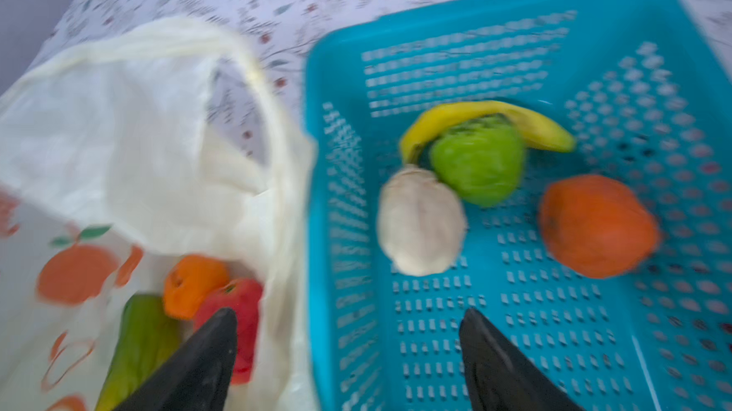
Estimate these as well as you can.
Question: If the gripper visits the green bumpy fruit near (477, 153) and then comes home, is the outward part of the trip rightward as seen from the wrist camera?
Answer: yes

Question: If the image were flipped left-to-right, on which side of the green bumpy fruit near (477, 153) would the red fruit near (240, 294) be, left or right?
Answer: right

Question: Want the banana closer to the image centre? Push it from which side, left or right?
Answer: right

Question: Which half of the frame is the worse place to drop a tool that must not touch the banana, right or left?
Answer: right

